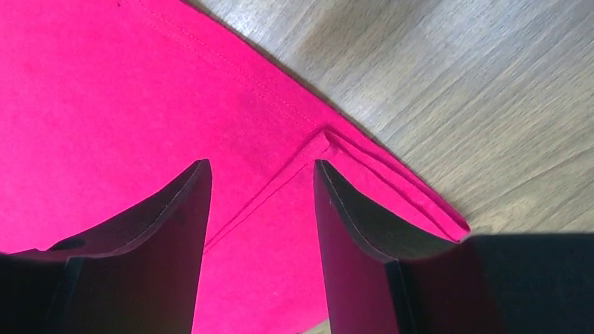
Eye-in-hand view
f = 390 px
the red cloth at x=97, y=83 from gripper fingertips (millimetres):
142
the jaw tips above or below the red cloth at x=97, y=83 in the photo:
below
